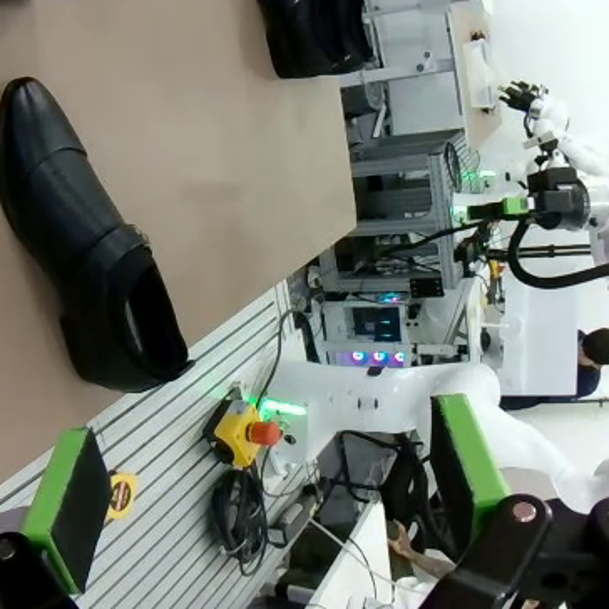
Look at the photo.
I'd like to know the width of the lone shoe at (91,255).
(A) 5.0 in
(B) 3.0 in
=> (B)
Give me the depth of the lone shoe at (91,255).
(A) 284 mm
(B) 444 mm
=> (B)
